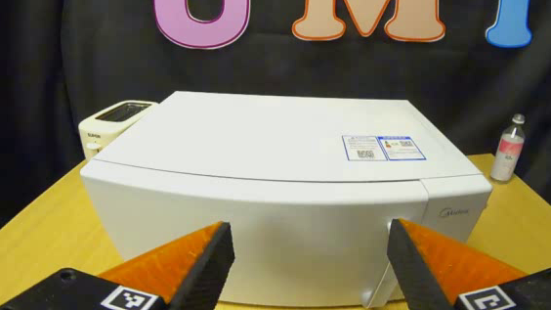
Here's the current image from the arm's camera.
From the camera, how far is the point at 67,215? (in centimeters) 51.5
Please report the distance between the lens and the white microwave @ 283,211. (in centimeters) 25.1
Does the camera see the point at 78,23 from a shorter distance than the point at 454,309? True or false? false
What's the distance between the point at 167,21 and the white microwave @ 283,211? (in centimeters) 66.3
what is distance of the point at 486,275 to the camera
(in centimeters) 8.8
